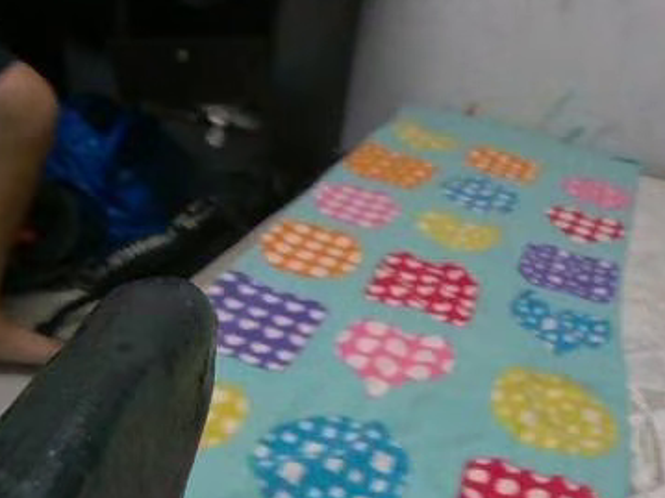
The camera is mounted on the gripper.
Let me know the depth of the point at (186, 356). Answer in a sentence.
The point at (186, 356) appears at a camera distance of 8.7 cm.
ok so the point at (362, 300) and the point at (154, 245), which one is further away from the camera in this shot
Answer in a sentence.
From the camera's viewpoint, the farther of the point at (362, 300) and the point at (154, 245) is the point at (154, 245).
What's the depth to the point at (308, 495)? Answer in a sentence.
Judging by eye, the point at (308, 495) is 59.6 cm from the camera.
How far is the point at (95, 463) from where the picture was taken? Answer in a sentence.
The camera sees the point at (95, 463) at a depth of 6.5 cm.
